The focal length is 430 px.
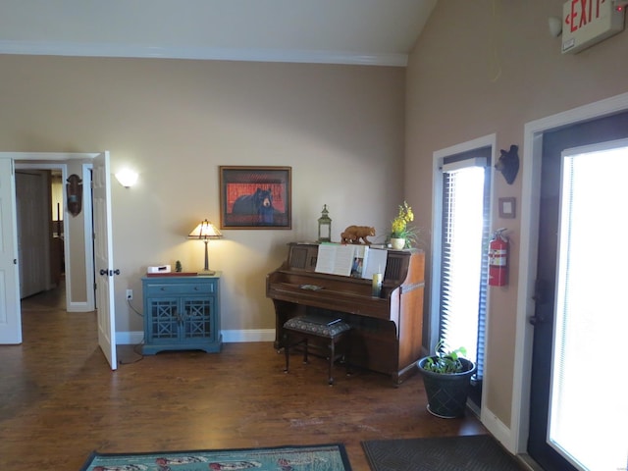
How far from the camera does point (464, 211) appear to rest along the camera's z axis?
3.31 metres

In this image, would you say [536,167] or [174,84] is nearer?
[536,167]

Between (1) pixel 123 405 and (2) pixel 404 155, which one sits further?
(2) pixel 404 155

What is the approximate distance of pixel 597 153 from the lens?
1.99 metres

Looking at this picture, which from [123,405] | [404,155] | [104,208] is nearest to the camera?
[123,405]

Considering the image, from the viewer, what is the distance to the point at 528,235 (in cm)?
240

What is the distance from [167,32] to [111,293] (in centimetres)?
248

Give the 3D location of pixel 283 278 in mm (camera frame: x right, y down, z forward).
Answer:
(-300, 414, 4152)

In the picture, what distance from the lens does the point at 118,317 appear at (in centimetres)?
448

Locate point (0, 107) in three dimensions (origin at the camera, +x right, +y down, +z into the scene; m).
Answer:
(-3.07, -1.25, 4.18)

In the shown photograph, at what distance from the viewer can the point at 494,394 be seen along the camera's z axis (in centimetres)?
280

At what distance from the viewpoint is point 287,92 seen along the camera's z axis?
4.42 meters

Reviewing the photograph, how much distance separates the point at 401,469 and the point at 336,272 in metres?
1.71

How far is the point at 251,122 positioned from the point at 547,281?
315cm

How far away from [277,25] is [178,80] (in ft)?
3.79

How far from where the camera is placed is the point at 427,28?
3887 millimetres

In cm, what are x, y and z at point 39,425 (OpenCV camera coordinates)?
(-184, 127, 287)

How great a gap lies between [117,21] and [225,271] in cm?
255

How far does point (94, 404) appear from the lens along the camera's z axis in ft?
10.4

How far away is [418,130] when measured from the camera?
4.14 meters

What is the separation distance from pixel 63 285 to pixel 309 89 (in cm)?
628

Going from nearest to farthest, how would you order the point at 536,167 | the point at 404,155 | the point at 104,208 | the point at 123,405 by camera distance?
1. the point at 536,167
2. the point at 123,405
3. the point at 104,208
4. the point at 404,155
